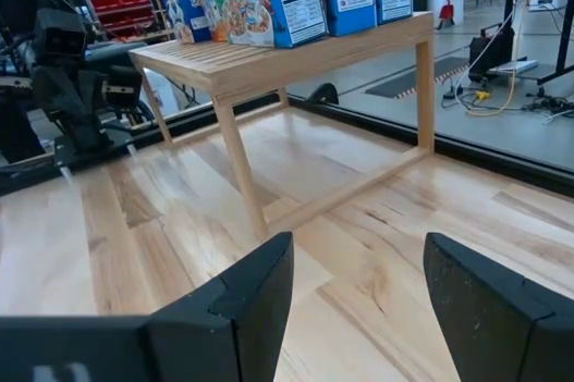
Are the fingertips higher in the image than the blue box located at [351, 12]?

No.

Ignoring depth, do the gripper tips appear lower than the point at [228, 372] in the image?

No.

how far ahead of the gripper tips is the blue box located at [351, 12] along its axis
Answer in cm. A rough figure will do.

Around 25 centimeters.

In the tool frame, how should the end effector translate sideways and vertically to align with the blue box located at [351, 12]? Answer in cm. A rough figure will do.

Right 1 centimeter / up 9 centimeters.

